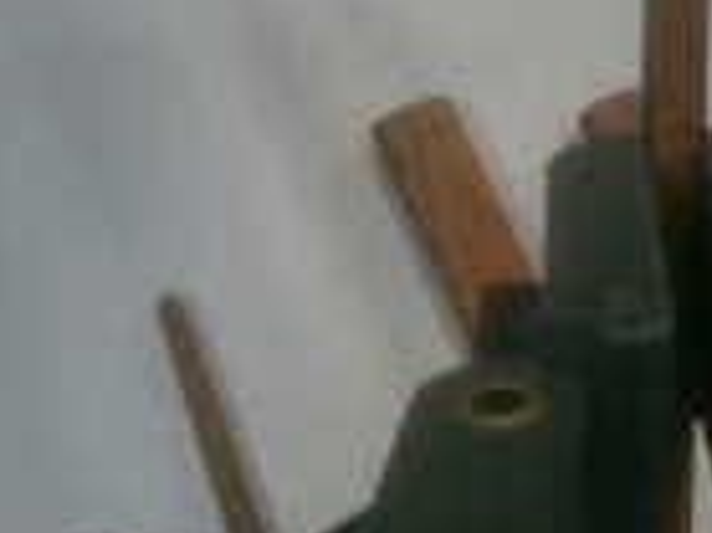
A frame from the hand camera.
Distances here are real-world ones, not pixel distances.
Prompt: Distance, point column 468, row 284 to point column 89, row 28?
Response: 10.7 centimeters

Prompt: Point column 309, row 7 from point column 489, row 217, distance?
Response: 6.9 centimeters

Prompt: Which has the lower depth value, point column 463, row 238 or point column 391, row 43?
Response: point column 463, row 238

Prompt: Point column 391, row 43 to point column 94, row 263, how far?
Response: 7.2 centimeters

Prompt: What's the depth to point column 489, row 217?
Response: 19.9 centimeters

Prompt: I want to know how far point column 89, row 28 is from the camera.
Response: 24.8 centimeters

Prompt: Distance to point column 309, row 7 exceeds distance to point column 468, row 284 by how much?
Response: 4.5 centimeters

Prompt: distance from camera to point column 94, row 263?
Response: 22.2 centimeters

